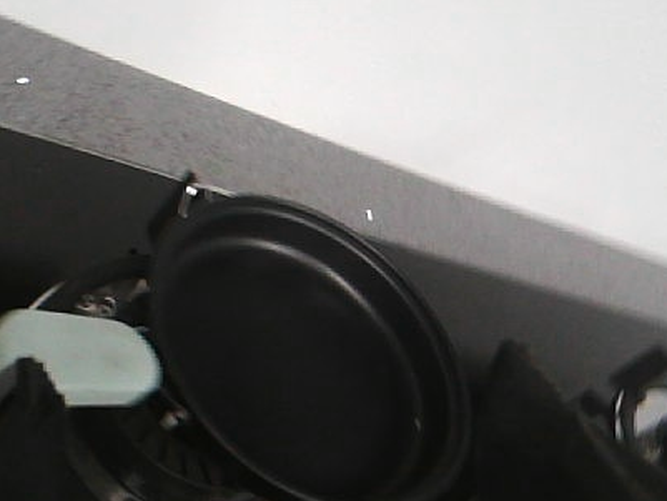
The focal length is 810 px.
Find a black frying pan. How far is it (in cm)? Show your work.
Pixel: (303, 353)
Edges: (184, 218), (433, 498)
Apparent size = sqrt((433 - 184)**2 + (498 - 218)**2) = 375 px
Physical size ~ 16.1 cm
Depth = focal length * physical size / apparent size = 810 * 16.1 / 375 = 34.8 cm
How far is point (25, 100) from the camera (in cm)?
48.7
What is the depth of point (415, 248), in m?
0.629
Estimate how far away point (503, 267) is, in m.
0.686
